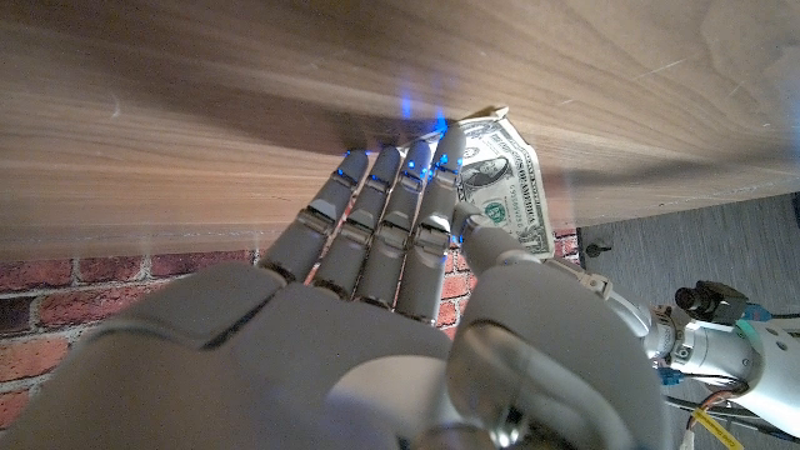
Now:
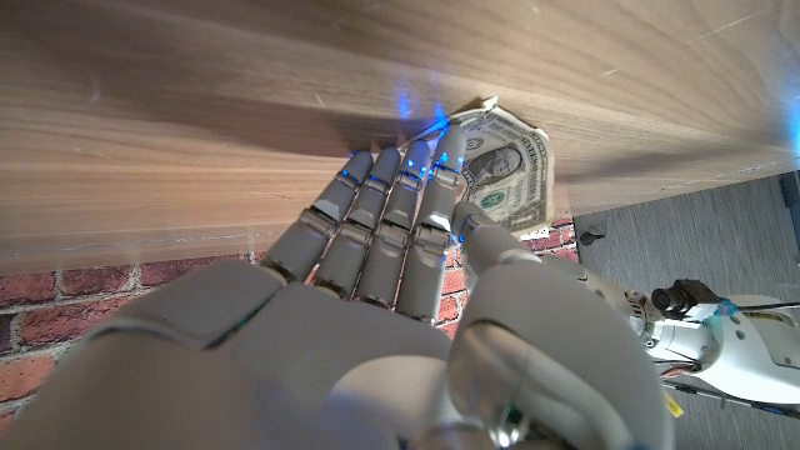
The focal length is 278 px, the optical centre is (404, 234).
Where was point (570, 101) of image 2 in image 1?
[536, 125]
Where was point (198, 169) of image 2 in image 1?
[202, 172]
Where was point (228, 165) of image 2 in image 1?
[228, 169]
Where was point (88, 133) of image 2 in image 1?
[109, 140]
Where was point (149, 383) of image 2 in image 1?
on the gripper
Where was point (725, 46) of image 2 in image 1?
[670, 83]
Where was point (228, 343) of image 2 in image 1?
on the gripper
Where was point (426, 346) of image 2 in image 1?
on the gripper
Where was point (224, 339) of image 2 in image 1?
on the gripper
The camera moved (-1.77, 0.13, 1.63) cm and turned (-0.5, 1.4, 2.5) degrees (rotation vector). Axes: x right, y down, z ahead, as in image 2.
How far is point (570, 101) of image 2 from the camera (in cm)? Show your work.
Match in image 1: (536, 125)
Lens distortion: small, but non-square pixels can throw off triangulation
Depth by eye ~ 14.7 cm
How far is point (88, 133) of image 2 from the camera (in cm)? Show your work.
Match in image 1: (109, 140)
Lens distortion: small
Without the rotation = (109, 140) rotated by (0.5, -1.4, -2.5) degrees = (89, 148)
Parallax in y = 148 - 133 = 15 px
Pixels from centre = 148 - 234 = -86 px
Depth = (focal length * move down - pixels from centre * move ahead) / parallax = (278 * 0.13 - (-86) * 1.63) / 15 = (36.14 - (-140.18)) / 15 = 176.32 / 15 = 11.8 cm
